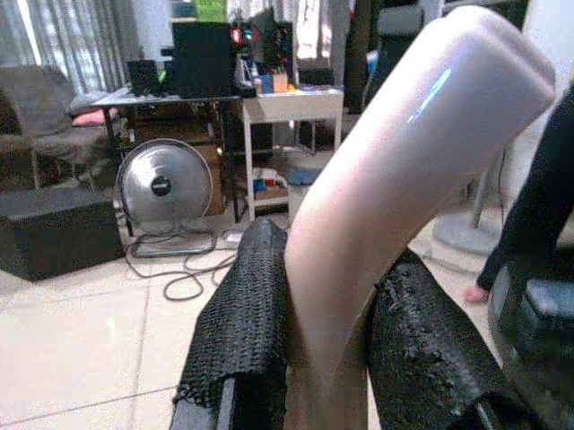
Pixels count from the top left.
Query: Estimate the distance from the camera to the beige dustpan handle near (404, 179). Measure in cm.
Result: 6.3
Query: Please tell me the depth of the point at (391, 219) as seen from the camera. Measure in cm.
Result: 6.4
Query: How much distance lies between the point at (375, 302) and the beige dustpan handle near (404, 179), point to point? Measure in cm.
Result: 2.4
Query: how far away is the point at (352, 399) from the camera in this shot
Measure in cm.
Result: 7.9
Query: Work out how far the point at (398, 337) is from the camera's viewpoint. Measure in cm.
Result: 6.1
